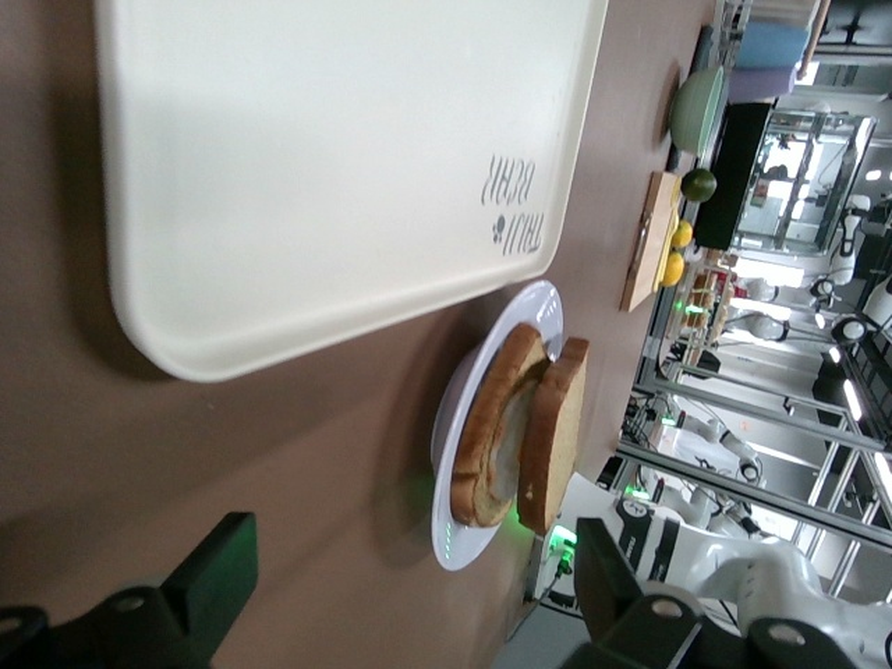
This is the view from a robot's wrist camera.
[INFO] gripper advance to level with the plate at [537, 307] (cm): 23.5
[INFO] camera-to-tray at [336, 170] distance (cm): 21.0
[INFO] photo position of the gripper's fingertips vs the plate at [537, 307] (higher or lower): lower
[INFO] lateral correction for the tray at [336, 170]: left
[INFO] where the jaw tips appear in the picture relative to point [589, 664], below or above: above
